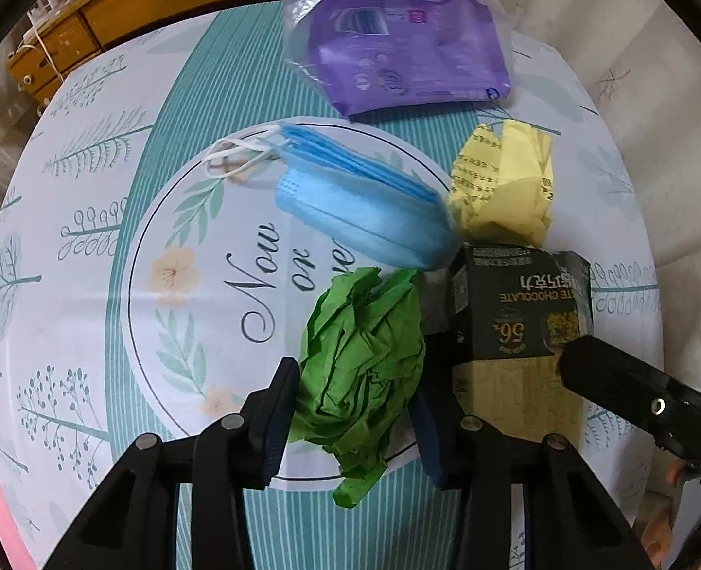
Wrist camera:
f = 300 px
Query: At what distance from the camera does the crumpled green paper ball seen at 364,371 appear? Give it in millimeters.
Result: 93 mm
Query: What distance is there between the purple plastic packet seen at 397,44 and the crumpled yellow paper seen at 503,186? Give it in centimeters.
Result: 11 cm
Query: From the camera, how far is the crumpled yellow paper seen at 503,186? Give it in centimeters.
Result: 12 cm
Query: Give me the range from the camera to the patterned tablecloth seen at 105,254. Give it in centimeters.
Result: 14 cm
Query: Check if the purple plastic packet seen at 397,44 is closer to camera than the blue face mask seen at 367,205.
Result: no
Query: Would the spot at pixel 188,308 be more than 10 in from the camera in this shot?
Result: no
